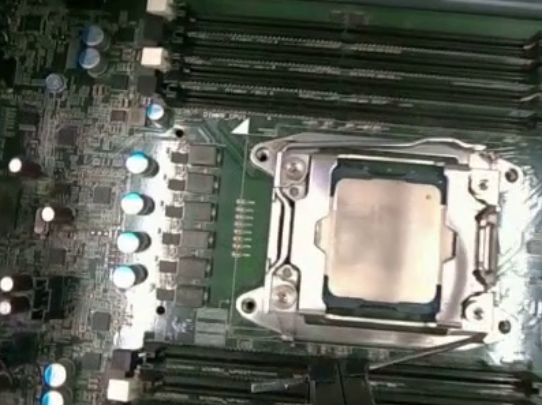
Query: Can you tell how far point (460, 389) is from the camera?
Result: 19.4 cm.
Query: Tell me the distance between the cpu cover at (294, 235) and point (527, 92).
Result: 10.3 cm.
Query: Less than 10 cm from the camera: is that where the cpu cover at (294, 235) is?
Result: No.
